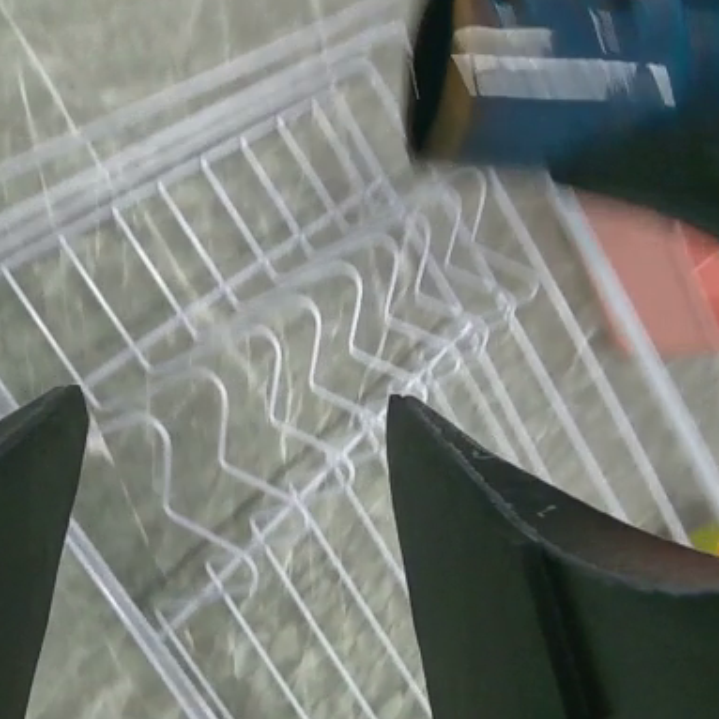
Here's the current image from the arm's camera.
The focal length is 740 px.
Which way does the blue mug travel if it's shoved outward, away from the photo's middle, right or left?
Right

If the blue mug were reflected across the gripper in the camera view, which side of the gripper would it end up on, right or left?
Left

